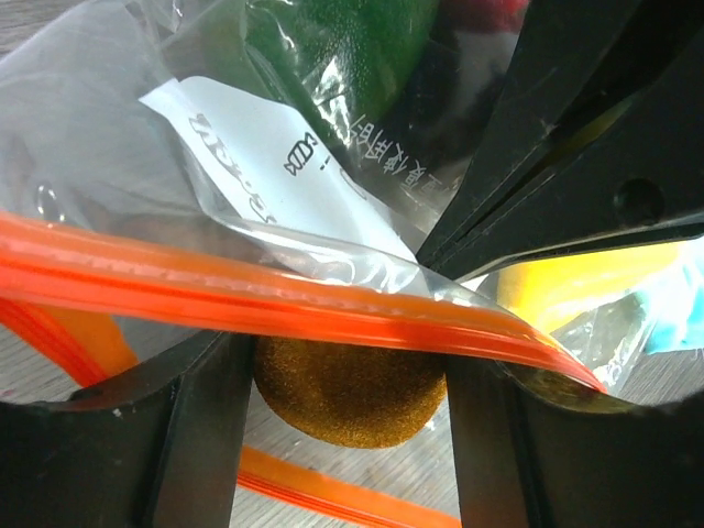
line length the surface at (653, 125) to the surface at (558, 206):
0.026 meters
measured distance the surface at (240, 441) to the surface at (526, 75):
0.116 meters
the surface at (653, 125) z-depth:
0.058 meters
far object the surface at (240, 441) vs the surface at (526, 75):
the surface at (240, 441)
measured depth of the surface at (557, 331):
0.192 meters
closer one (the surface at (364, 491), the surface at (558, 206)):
the surface at (558, 206)
